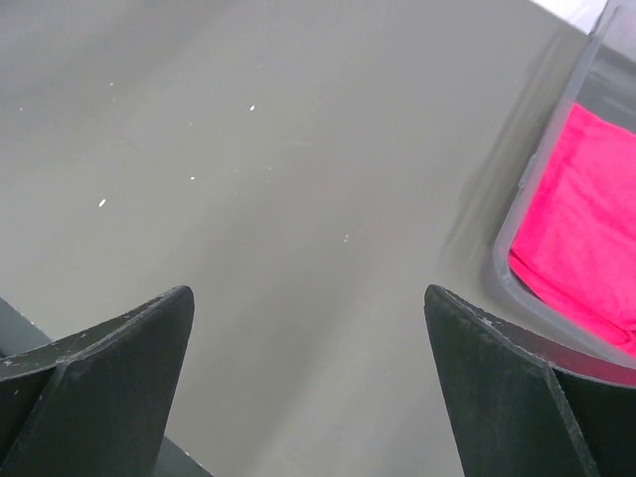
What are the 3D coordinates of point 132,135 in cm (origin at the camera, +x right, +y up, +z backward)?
(-19.5, 11.2, -40.7)

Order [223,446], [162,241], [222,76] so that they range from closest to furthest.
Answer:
[223,446]
[162,241]
[222,76]

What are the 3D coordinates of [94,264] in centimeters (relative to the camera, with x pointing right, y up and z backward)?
(-20.8, -2.1, -36.1)

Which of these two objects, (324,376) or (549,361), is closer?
(549,361)

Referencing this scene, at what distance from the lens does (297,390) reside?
346 mm

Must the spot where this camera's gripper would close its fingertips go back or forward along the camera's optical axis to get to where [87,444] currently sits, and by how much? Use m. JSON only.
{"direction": "back", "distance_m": 0.068}

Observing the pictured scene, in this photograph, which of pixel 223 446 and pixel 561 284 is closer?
pixel 223 446

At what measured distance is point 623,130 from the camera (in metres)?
0.450

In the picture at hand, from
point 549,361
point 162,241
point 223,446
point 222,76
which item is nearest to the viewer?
point 549,361

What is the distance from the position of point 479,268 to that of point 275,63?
12.88 inches

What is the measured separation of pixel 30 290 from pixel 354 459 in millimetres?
325

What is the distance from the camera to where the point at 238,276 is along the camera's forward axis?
14.65 inches

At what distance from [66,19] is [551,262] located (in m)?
0.599

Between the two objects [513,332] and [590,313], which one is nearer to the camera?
[513,332]

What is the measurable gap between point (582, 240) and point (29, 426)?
0.472 m

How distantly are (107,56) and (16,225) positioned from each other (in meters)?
0.211

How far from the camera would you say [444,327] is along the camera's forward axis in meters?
0.129

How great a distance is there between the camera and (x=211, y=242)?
1.246 feet

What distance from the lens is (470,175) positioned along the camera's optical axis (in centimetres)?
43.7

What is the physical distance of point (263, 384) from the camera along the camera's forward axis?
34.5cm

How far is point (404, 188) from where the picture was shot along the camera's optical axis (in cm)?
42.2

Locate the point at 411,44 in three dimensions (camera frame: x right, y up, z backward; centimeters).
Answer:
(11.9, 25.0, -49.0)

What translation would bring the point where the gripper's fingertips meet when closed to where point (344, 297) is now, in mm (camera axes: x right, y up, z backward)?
(29, -34, -228)

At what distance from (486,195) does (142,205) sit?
1.196ft

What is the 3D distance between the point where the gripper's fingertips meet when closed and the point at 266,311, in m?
0.225

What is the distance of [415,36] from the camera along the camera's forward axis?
49.5 cm

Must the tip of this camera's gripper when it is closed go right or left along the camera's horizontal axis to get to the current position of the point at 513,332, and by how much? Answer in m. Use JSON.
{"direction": "right", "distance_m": 0.054}
